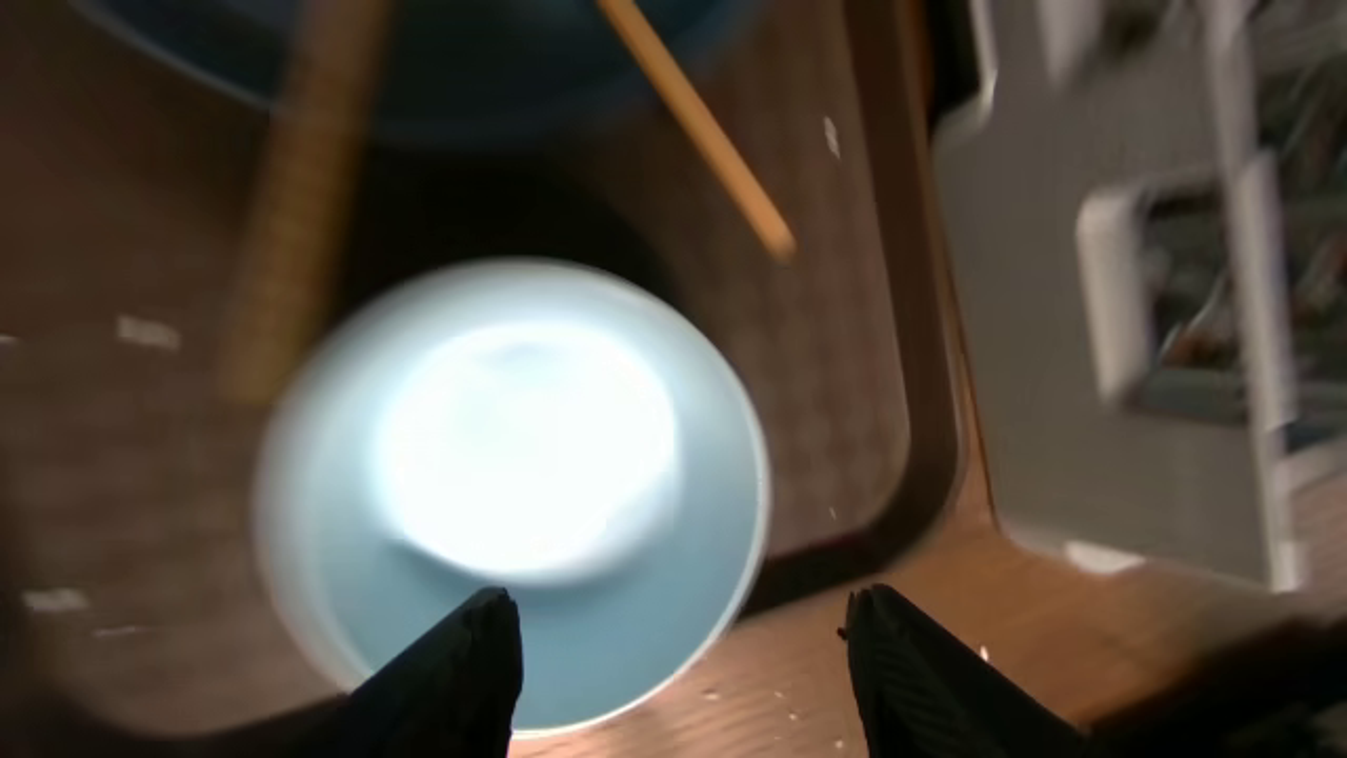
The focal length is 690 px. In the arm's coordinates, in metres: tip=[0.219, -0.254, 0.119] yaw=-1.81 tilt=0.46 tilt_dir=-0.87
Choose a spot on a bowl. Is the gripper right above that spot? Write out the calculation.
Bowl: at (516, 449)
Where the gripper would land: (562, 453)
Gap right in the picture ≈ -0.014 m
Gap up in the picture ≈ 0.002 m
Picture right, in the arm's axes = (cos(yaw), sin(yaw)) = (cos(-1.81), sin(-1.81)) = (-0.237, -0.972)
Picture up, in the arm's axes = (-sin(yaw), cos(yaw)) = (0.972, -0.237)
Move = gap right × picture right + gap up × picture up = -0.014 × (-0.237, -0.972) + 0.002 × (0.972, -0.237) = (0.005, 0.013) m
Target = tip + move = (0.219, -0.254) + (0.005, 0.013) = (0.224, -0.241) m
Length of the move = √(0.005² + 0.013²) = 0.014 m
Lined up (within 0.02 m)? 0.014 < 0.02, so yes
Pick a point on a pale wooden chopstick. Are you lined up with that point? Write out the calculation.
Pale wooden chopstick: at (670, 83)
Where the gripper would land: (562, 453)
Gap right in the picture ≈ 0.018 m
Gap up in the picture ≈ 0.097 m
Picture right, in the arm's axes = (cos(yaw), sin(yaw)) = (cos(-1.81), sin(-1.81)) = (-0.237, -0.972)
Picture up, in the arm's axes = (-sin(yaw), cos(yaw)) = (0.972, -0.237)
Move = gap right × picture right + gap up × picture up = 0.018 × (-0.237, -0.972) + 0.097 × (0.972, -0.237) = (0.090, -0.040) m
Target = tip + move = (0.219, -0.254) + (0.090, -0.040) = (0.309, -0.294) m
Length of the move = √(0.090² + (-0.040)²) = 0.098 m
Lined up (within 0.02 m)? 0.098 ≥ 0.02, so no
